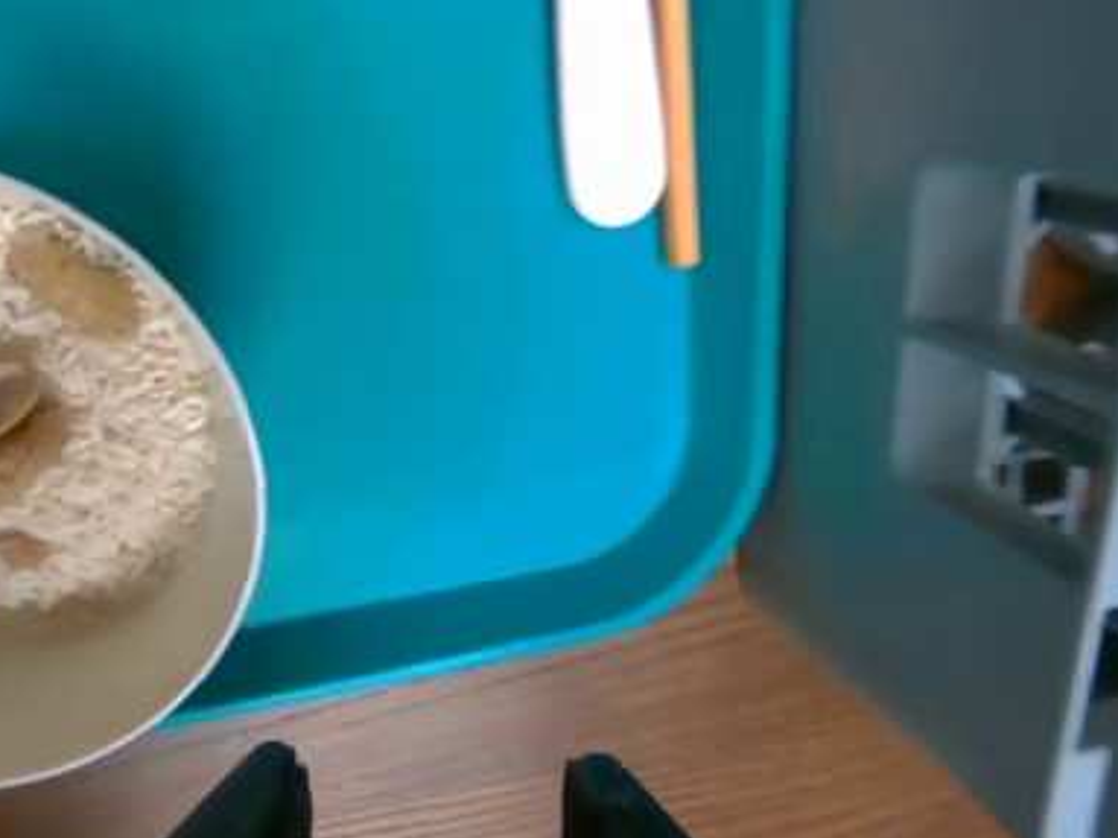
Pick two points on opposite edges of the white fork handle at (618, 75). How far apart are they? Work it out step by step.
Actual size ≈ 2.0 cm
Edges: (557, 79), (656, 73)
Size in the image = sqrt((656 - 557)^2 + (79 - 73)^2) = 99 px
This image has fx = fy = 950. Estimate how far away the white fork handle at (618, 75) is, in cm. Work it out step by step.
Distance from the camera = focal length * actual size / size in the image = 950 * 2.0 / 99 = 19.2 cm
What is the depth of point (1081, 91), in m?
0.13
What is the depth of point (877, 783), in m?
0.30
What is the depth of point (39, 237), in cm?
17.0
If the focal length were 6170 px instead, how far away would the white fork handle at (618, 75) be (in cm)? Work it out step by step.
Distance from the camera = focal length * actual size / size in the image = 6170 * 2.0 / 99 = 124.6 cm
